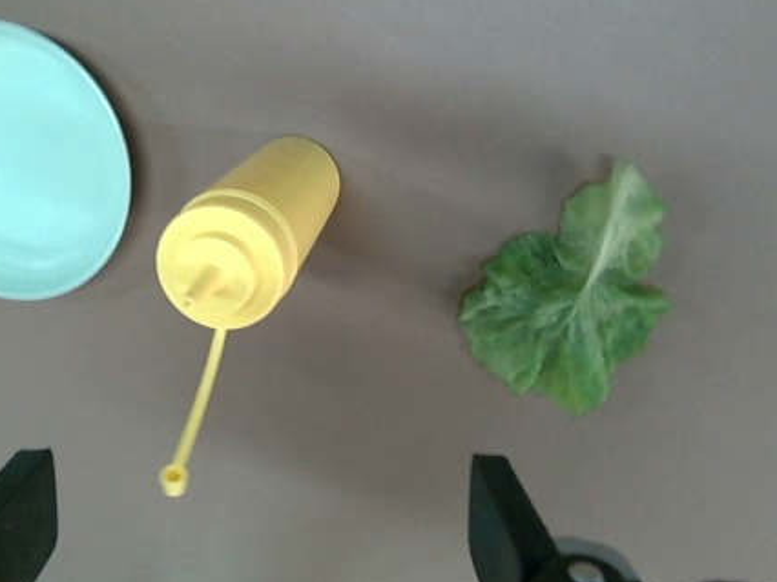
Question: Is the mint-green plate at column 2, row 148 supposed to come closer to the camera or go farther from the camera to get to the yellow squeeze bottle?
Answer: closer

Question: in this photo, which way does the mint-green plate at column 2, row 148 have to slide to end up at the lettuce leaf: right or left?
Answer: right

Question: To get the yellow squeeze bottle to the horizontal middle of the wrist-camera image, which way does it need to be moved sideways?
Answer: right

